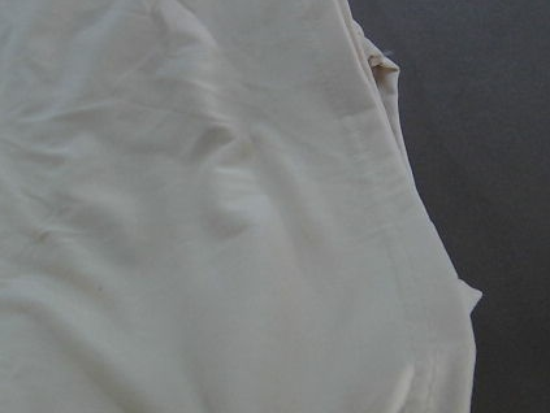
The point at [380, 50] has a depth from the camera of 315 millimeters.
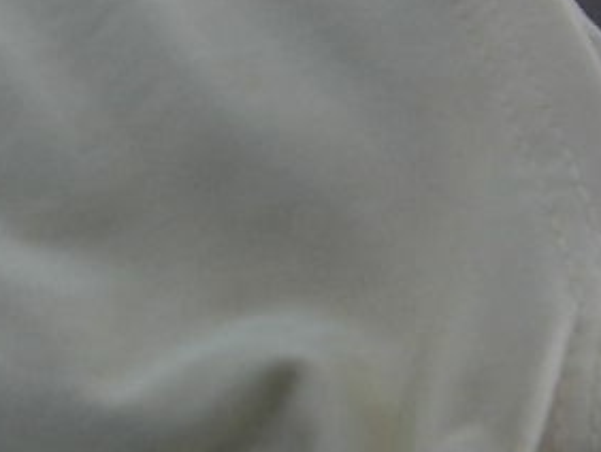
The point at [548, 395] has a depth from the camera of 162 millimeters.
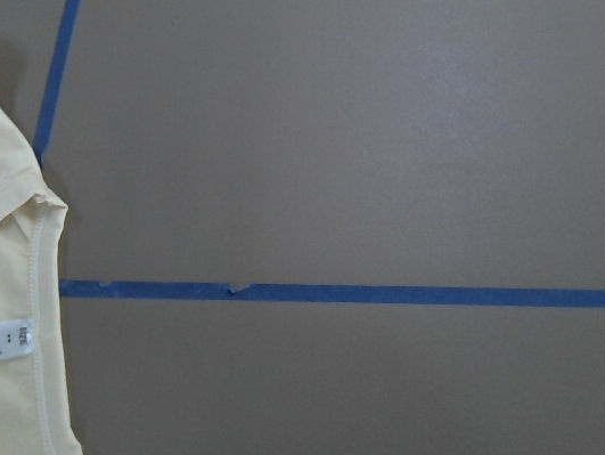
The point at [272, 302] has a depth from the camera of 289 millimeters.
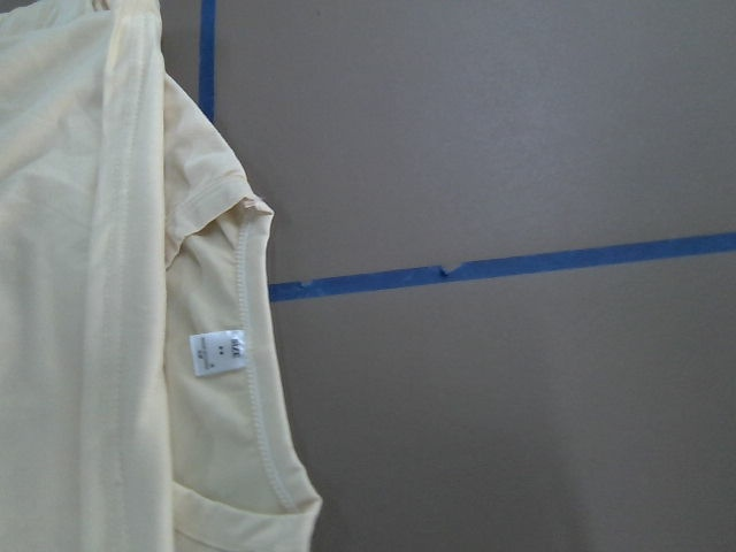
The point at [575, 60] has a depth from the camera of 310 millimeters.
